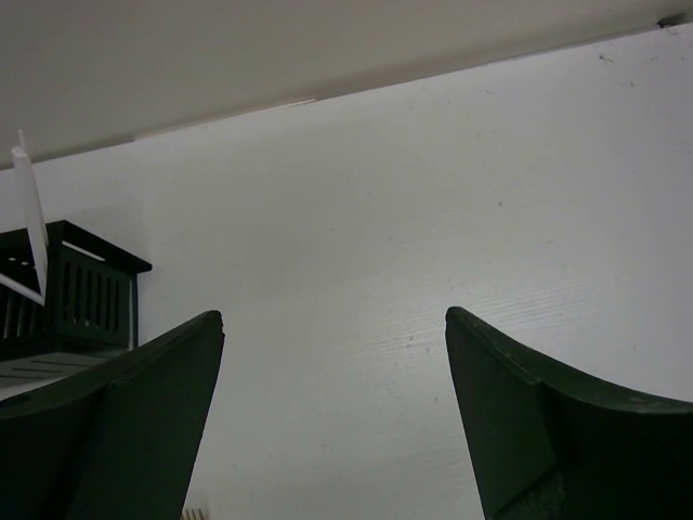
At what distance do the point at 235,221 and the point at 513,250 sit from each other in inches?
11.46

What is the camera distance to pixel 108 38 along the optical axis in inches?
15.24

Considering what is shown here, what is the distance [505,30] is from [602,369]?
0.36m

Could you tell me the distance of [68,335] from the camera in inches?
12.84

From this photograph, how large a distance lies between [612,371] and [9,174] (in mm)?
702

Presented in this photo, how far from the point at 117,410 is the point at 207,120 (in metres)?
0.49

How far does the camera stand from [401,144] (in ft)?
1.54

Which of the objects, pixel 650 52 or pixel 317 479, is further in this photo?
pixel 650 52

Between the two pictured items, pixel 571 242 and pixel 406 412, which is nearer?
pixel 406 412

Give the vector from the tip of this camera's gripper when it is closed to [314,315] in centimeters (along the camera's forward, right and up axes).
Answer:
(27.6, -2.9, -3.3)

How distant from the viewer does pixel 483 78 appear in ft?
1.58

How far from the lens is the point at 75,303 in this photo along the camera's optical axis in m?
0.35

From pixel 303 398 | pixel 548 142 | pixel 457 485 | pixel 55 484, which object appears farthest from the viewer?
pixel 548 142

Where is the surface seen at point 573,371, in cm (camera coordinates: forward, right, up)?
(8.9, 4.7, -2.3)

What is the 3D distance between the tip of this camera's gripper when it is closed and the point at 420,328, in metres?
0.27

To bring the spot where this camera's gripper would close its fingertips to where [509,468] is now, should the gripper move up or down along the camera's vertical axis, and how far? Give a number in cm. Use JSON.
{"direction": "down", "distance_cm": 2.5}

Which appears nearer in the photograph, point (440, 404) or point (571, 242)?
point (440, 404)

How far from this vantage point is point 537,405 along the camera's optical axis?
0.251 ft

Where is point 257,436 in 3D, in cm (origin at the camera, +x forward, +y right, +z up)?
(39.7, -8.5, -16.1)

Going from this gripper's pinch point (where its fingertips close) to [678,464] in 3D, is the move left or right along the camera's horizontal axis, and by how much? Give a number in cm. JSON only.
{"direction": "right", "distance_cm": 4.3}

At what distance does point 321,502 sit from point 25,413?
36.3 centimetres

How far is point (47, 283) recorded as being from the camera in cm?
32.4

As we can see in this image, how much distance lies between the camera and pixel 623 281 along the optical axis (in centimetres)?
39.9

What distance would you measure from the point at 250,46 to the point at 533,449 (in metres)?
0.45

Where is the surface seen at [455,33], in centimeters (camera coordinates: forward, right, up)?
(45.6, 11.4, 24.7)

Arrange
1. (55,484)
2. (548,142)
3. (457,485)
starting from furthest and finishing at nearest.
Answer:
(548,142) → (457,485) → (55,484)

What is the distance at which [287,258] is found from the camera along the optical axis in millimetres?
446
